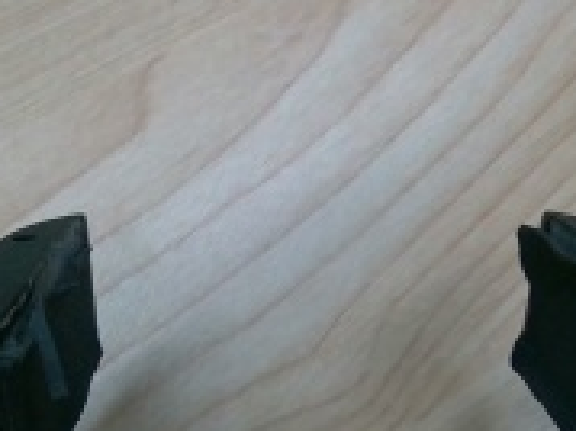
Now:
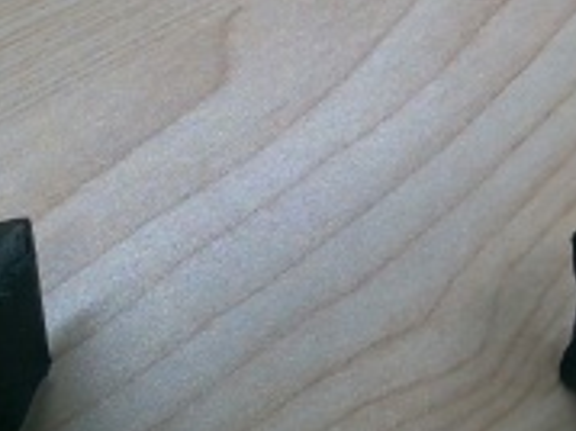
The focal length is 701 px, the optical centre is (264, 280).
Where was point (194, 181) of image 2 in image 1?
[109, 223]
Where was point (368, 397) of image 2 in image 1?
[257, 423]
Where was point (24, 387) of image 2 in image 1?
on the gripper
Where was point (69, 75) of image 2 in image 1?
out of view
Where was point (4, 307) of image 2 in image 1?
on the gripper
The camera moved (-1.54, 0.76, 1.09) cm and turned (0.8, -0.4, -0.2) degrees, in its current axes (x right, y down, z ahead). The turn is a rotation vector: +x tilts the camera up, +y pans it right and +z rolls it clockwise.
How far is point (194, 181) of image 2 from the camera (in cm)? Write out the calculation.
In image 1: (109, 223)
Lens distortion: small
Corrected for the turn = (109, 223) rotated by (-0.8, 0.4, 0.2) degrees = (114, 232)
Parallax in x = 114 - 194 = -80 px
Pixels from centre = 114 - 264 = -150 px
Depth = (focal length · move right - pixels from centre · move ahead) / parallax = (701 · (-1.54) - (-150) · 1.09) / (-80) = (-1079.54 - (-163.5)) / (-80) = -916.04 / (-80) = 11.5 cm
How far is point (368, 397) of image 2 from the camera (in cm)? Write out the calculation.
In image 1: (257, 423)
Lens distortion: small
Corrected for the turn = (257, 423) rotated by (-0.8, 0.4, 0.2) degrees = (261, 433)
Parallax in x = 261 - 368 = -107 px
Pixels from centre = 261 - 264 = -3 px
Depth = (focal length · move right - pixels from centre · move ahead) / parallax = (701 · (-1.54) - (-3) · 1.09) / (-107) = (-1079.54 - (-3.27)) / (-107) = -1076.27 / (-107) = 10.1 cm
